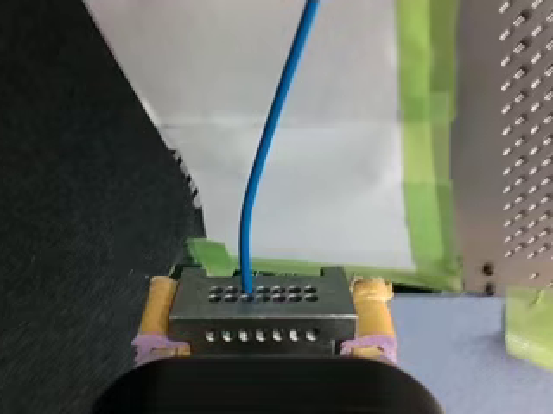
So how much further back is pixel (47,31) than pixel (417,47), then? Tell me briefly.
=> 6.8 cm behind.
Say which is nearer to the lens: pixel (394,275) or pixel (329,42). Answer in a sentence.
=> Pixel (329,42) is nearer.
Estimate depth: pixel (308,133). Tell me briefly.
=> Roughly 49.9 cm.
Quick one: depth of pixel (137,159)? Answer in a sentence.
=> I'd say 57.1 cm.
